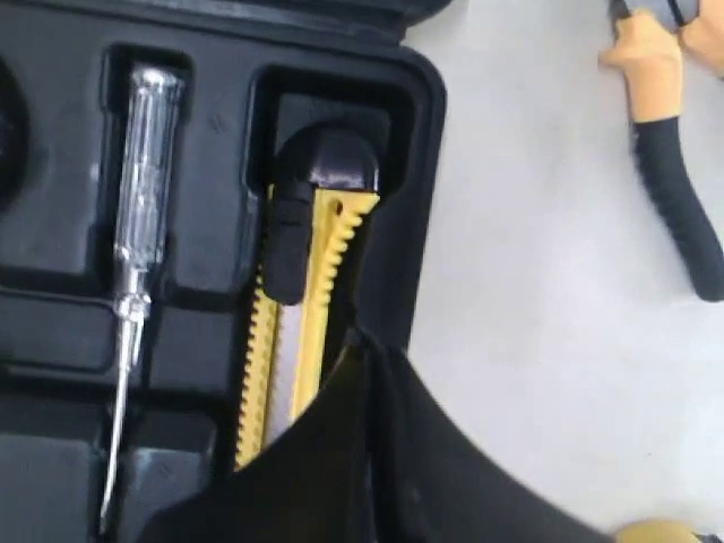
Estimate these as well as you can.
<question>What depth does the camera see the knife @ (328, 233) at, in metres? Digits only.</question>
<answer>0.164</answer>
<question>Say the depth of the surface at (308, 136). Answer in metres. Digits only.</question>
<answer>0.163</answer>
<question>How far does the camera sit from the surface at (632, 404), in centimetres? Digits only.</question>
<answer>20.0</answer>
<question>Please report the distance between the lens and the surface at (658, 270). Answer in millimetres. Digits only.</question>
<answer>193</answer>
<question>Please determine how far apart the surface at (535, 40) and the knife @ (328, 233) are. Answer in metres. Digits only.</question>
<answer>0.091</answer>
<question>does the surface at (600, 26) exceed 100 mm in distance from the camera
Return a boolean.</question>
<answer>True</answer>
